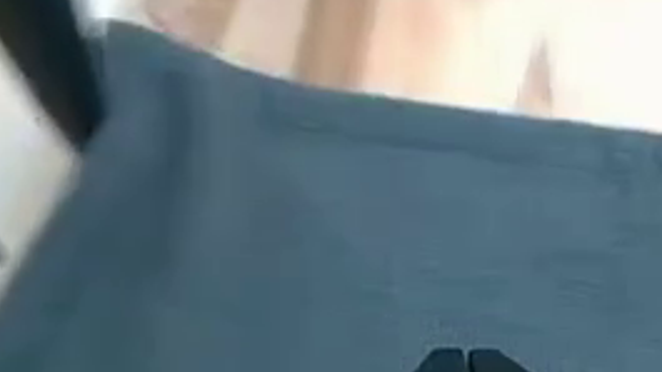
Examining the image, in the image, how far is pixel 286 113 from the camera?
0.232 meters

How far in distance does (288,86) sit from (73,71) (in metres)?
0.064

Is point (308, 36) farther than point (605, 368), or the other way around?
point (308, 36)

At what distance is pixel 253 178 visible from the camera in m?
0.218

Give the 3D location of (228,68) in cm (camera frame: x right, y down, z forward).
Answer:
(-3.0, -3.4, 24.7)

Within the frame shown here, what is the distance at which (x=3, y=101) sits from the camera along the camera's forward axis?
252 mm

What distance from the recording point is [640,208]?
0.651ft

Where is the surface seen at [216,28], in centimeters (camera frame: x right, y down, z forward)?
(-3.5, -4.9, 26.2)

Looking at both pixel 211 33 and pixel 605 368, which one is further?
pixel 211 33

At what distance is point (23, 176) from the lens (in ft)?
0.757

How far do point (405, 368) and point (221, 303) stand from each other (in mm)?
47

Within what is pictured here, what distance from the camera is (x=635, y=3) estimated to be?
249 millimetres

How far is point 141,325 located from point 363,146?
2.96 inches

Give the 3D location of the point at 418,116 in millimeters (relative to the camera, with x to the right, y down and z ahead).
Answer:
(25, -19, 226)

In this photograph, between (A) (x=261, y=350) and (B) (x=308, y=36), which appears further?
(B) (x=308, y=36)

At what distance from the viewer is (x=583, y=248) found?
193 millimetres

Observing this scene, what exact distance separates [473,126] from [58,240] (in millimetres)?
113

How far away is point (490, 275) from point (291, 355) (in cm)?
5.1

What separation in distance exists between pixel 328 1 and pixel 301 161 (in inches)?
2.69

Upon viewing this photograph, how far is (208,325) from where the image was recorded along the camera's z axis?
0.190 metres

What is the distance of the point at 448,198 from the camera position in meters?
0.207
